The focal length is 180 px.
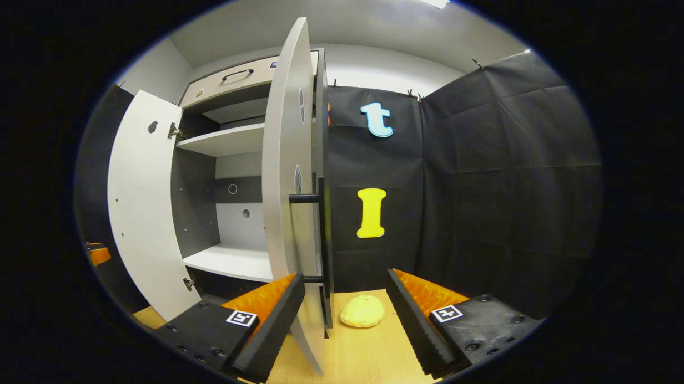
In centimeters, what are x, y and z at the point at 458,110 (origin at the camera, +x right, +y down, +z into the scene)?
(63.7, -50.6, 71.3)

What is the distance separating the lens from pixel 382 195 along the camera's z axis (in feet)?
3.160

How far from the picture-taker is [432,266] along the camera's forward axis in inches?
32.79

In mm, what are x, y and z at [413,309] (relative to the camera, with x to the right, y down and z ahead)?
(41, 75, 73)

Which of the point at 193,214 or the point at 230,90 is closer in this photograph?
the point at 230,90

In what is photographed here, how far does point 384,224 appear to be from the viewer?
0.958 metres

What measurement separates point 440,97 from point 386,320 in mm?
1336

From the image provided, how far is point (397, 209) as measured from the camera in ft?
3.143

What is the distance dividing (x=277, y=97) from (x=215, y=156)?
2.170ft

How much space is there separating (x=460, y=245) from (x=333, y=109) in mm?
1112

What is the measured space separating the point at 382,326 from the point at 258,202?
0.705 m

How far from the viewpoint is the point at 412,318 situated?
6.9cm

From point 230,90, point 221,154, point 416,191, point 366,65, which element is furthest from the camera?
point 366,65

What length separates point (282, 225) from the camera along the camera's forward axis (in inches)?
5.22

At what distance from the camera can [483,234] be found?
1.934ft

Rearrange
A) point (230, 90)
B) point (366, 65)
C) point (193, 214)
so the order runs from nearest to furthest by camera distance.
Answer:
point (230, 90), point (193, 214), point (366, 65)

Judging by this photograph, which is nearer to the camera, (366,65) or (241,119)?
(241,119)

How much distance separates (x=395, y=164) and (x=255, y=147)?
2.413 feet

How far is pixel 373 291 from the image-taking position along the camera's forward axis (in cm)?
75.0

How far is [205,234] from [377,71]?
164.1 centimetres

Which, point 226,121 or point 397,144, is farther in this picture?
point 397,144

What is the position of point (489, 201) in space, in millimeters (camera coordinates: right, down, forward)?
(653, 44, 580)

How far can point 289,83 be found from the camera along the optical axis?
0.462 feet
